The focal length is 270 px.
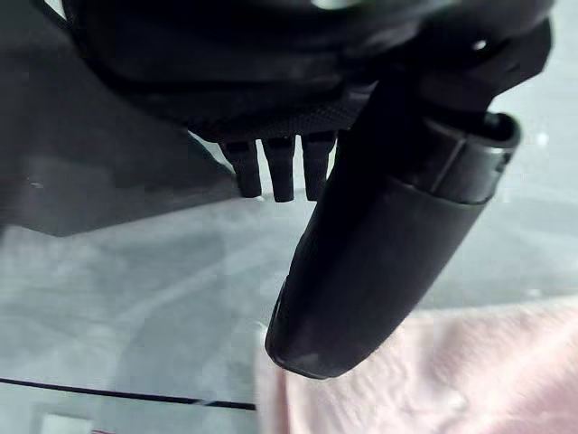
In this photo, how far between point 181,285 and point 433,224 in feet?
1.022

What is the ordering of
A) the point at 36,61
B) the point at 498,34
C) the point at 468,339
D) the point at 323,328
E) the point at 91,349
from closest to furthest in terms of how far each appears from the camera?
the point at 498,34 → the point at 323,328 → the point at 36,61 → the point at 468,339 → the point at 91,349

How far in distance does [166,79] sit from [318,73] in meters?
0.028

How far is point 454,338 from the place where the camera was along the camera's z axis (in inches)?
8.30

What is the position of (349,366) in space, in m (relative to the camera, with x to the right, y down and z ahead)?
(0.013, 0.038, 0.076)

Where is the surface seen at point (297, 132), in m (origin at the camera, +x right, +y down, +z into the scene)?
(-0.002, -0.030, 0.087)

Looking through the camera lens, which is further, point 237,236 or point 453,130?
point 237,236

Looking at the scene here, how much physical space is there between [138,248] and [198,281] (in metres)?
0.110

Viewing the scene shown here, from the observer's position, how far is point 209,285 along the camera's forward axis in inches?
11.79

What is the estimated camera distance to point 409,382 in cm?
20.8

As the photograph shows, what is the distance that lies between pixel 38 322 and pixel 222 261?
27.1cm

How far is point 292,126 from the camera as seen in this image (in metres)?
0.079

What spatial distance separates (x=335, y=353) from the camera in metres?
0.070

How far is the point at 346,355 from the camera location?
72mm

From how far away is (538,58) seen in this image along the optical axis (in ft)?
0.156

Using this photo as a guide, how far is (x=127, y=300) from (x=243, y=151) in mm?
289

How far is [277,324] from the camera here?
0.074 metres

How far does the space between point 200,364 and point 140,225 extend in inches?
8.14

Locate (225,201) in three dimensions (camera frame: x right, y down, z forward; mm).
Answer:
(-96, -33, 337)

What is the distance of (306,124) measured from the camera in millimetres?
79

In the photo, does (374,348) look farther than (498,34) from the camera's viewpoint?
Yes

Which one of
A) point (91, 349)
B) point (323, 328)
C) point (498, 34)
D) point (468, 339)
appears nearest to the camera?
point (498, 34)
